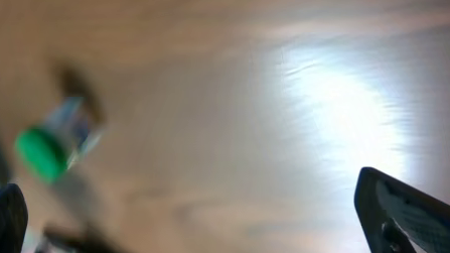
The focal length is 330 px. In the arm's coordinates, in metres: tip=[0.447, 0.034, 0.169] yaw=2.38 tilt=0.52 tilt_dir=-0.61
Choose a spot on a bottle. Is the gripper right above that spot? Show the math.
Bottle: at (55, 143)
Where the gripper would land: (306, 27)
Gap right in the picture ≈ -0.232 m
Gap up in the picture ≈ -0.160 m
Picture right, in the arm's axes = (cos(yaw), sin(yaw)) = (cos(2.38), sin(2.38)) = (-0.724, 0.690)
Picture up, in the arm's axes = (-sin(yaw), cos(yaw)) = (-0.690, -0.724)
Move = gap right * picture right + gap up * picture up = -0.232 * (-0.724, 0.690) + (-0.160) * (-0.690, -0.724) = (0.278, -0.044) m
Target = tip + move = (0.447, 0.034) + (0.278, -0.044) = (0.725, -0.010) m
Distance to move = sqrt(0.278^2 + (-0.044)^2) = 0.281 m
Lined up (within 0.02 m)? 0.281 >= 0.02, so no
